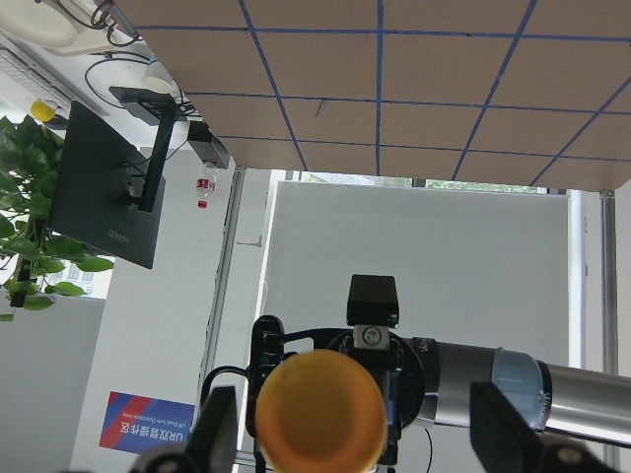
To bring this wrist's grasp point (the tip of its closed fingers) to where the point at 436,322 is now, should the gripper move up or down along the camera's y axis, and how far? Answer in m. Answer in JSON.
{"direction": "down", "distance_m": 0.407}

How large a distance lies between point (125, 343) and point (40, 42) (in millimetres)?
1877

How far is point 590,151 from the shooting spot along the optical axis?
117.5 centimetres

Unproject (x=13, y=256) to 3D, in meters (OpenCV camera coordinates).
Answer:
(-1.845, 0.122, 2.770)

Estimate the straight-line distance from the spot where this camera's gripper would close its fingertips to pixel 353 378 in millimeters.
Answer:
18

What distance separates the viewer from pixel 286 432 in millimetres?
166

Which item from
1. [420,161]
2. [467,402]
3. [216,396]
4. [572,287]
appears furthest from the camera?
[572,287]

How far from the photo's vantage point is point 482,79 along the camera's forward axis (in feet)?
3.05

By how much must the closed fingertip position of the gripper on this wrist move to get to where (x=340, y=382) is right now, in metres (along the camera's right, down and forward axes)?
(-0.003, -0.002, 0.016)

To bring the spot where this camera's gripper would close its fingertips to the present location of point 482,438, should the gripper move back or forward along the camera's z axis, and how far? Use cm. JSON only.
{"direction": "back", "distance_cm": 2.2}

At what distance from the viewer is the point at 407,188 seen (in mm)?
2677

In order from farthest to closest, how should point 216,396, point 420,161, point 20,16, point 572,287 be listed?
point 572,287 > point 420,161 > point 20,16 > point 216,396

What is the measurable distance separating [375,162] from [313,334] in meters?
1.12

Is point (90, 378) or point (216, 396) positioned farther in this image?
point (90, 378)

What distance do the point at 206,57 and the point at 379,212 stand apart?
5.934 feet

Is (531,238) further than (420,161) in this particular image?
Yes

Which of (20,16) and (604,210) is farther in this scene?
(604,210)

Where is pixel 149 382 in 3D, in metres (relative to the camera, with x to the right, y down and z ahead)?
(-0.914, 0.796, 2.492)

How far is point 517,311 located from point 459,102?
5.680 feet

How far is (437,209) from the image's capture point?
2.62 m

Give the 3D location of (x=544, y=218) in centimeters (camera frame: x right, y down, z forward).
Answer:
(125.2, -10.1, 252.7)

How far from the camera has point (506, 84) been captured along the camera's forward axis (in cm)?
93.7

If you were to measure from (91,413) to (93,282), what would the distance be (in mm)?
799

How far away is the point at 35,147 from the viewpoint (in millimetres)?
2566

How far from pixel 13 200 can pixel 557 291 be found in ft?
10.20

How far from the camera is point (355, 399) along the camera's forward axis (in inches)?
6.80

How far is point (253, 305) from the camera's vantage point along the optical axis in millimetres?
2557
